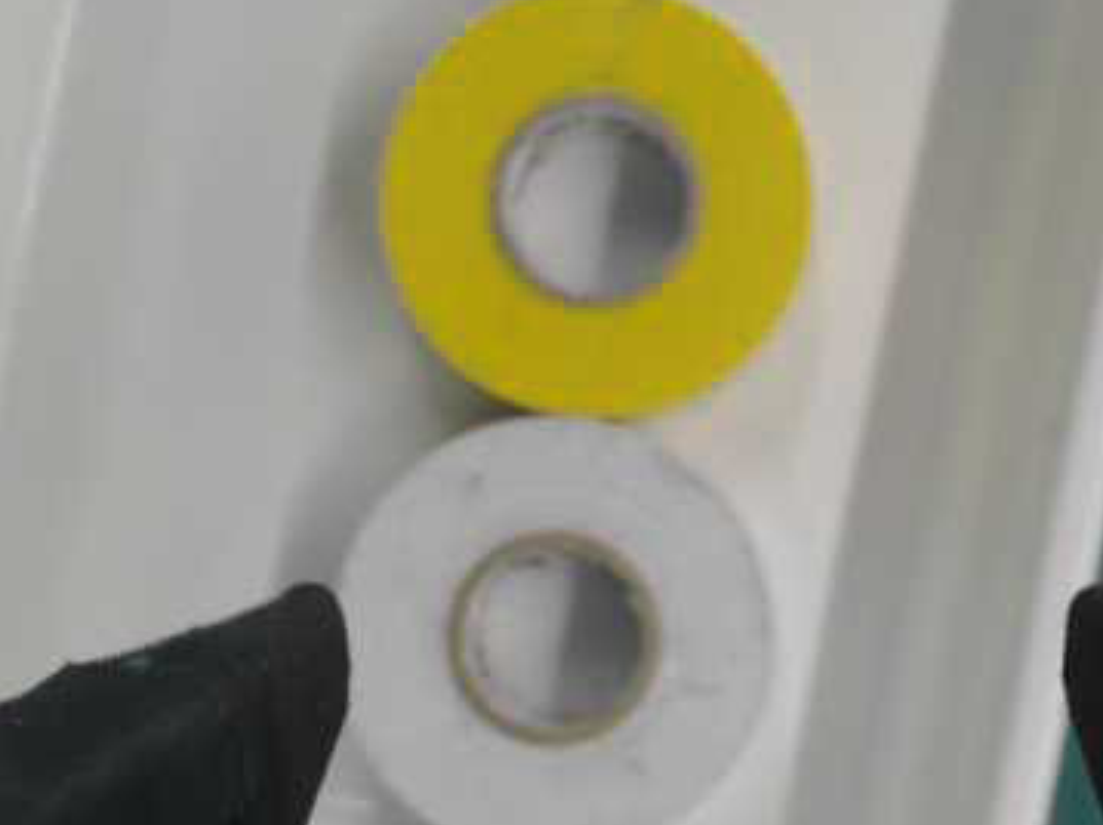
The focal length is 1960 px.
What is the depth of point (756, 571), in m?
0.341
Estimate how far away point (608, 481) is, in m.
0.342
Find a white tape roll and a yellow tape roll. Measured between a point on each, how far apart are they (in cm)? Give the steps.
White tape roll: pixel (549, 586), depth ~ 36.0 cm
Yellow tape roll: pixel (583, 47), depth ~ 33.7 cm
Offset in the image plane ~ 9.3 cm
Depth offset = 36.0 - 33.7 = 2.3 cm
Straight-line distance = sqrt(offset in the image plane**2 + depth offset**2) = sqrt(9.3**2 + 2.3**2) = 9.6 cm
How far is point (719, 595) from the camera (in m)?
0.339
